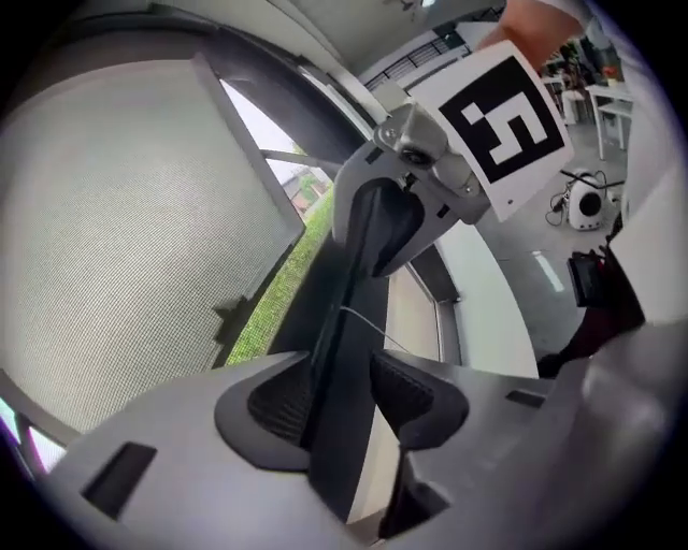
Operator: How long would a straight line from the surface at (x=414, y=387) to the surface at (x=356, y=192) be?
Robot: 13.5 centimeters.
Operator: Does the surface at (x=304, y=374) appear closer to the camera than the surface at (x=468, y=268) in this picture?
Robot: Yes.
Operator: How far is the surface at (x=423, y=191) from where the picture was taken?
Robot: 10.9 centimeters.
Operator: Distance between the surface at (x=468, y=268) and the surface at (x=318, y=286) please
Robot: 96.1 centimeters.
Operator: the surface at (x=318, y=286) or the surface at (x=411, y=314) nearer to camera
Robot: The surface at (x=318, y=286).
